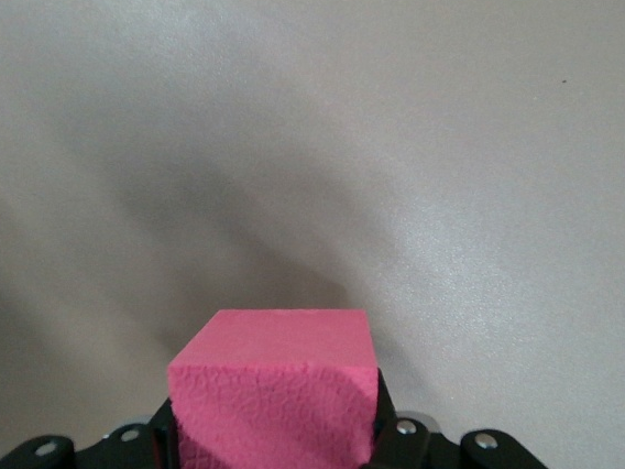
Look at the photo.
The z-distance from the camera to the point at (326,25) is 198 mm.
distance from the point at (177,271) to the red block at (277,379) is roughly 111 mm
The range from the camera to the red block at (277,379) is 114 mm.
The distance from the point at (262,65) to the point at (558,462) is 234 mm.
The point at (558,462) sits 199 mm from the camera.
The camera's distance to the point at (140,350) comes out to 211 mm.
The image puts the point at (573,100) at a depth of 192 mm.
